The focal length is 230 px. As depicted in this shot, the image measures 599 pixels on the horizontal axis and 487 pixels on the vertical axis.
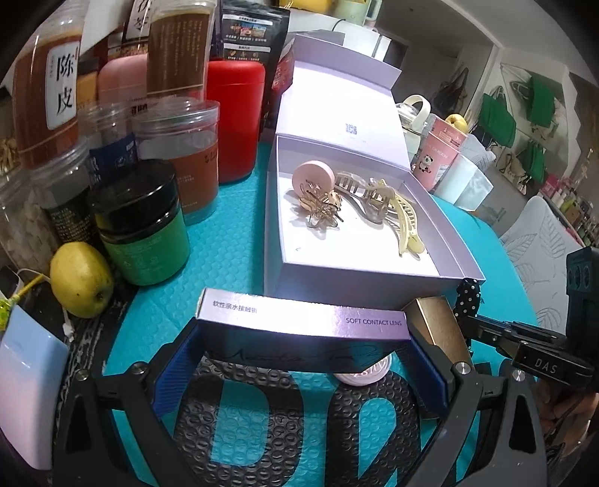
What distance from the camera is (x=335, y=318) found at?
87 mm

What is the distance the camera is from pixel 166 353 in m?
0.076

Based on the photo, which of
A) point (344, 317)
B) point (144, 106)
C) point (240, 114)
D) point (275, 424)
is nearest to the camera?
point (344, 317)

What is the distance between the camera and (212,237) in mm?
209

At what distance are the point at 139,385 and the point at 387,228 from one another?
30.6cm

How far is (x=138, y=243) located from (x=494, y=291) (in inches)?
18.43

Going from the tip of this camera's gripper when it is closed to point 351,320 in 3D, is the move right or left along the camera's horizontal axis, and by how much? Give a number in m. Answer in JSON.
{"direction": "right", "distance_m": 0.022}

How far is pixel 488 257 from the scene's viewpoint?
34.5 centimetres

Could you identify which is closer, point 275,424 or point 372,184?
point 275,424

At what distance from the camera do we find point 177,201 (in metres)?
0.147

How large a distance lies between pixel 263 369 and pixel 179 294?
0.086 metres

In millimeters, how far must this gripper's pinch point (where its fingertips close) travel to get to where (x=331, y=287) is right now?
35

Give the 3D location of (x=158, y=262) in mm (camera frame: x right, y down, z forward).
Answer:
(-102, 6, 146)

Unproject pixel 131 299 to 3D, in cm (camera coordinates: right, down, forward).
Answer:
(-13.2, 3.6, 14.6)

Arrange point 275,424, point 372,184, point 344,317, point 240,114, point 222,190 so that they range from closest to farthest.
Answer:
point 344,317, point 275,424, point 240,114, point 222,190, point 372,184

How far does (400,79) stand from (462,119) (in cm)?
349.3

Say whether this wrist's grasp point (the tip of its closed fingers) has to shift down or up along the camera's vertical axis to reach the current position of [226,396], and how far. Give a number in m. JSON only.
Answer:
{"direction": "down", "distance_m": 0.056}

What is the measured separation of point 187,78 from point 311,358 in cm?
21.9

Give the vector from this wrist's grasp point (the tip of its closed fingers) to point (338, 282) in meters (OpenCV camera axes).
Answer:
(0.027, -0.016, 0.021)

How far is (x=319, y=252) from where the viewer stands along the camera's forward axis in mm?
229

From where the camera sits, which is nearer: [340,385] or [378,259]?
[340,385]

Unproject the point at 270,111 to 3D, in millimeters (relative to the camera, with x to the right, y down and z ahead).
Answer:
(-46, -239, 332)

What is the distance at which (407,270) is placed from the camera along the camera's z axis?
24.7cm

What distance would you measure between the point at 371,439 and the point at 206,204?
251 millimetres

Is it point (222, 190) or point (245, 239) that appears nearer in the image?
point (245, 239)

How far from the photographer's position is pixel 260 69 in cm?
19.9

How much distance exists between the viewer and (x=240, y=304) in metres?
0.082
